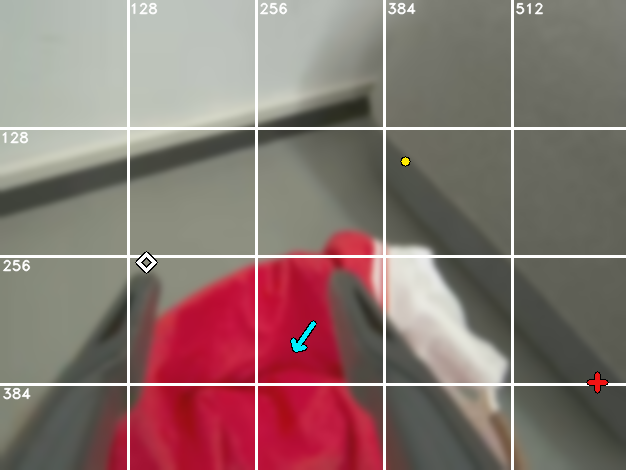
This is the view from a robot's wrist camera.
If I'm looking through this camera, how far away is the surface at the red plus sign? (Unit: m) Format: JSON {"value_m": 0.459}
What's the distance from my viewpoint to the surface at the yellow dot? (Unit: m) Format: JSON {"value_m": 0.556}
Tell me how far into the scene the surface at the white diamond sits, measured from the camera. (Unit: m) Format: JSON {"value_m": 0.471}
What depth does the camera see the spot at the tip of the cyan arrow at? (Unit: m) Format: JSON {"value_m": 0.323}
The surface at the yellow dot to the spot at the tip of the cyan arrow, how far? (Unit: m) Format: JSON {"value_m": 0.320}
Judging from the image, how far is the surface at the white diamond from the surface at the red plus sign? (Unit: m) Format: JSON {"value_m": 0.490}
